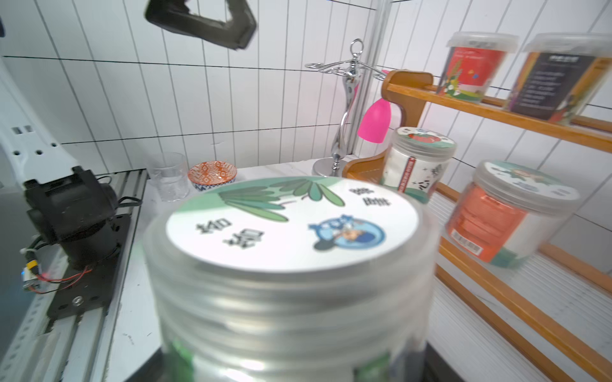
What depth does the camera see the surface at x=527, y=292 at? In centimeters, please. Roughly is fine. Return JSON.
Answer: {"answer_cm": 22}
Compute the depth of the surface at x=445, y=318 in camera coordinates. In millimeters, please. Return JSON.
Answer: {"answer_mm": 345}
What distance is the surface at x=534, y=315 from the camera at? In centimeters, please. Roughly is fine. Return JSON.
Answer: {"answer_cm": 19}
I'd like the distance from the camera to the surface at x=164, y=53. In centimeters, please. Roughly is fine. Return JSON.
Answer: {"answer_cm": 52}
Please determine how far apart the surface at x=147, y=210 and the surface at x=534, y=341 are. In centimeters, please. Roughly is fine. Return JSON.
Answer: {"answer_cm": 73}
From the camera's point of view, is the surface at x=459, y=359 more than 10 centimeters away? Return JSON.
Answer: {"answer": true}
